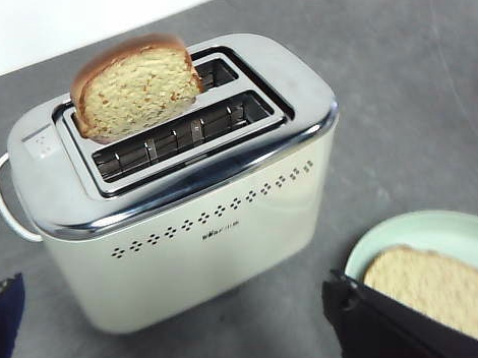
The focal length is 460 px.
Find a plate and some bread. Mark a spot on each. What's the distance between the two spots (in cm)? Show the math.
Plate: at (463, 236), depth ≈ 45.4 cm
Bread: at (141, 81), depth ≈ 36.3 cm
Offset in the image plane ≈ 33.4 cm
Depth offset = 45.4 - 36.3 = 9.1 cm
Straight-line distance = sqrt(offset in the image plane^2 + depth offset^2) = sqrt(33.4^2 + 9.1^2) = 34.6 cm
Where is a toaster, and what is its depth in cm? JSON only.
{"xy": [158, 219], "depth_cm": 32.0}
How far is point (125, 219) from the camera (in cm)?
31.1
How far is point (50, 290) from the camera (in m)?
0.487
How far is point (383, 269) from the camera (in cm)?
42.5
